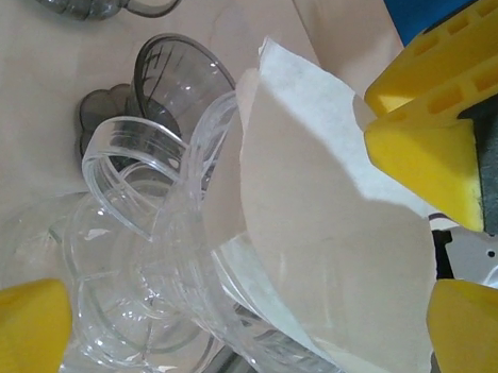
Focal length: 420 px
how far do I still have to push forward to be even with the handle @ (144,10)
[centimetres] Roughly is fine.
30

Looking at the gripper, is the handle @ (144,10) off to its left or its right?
left

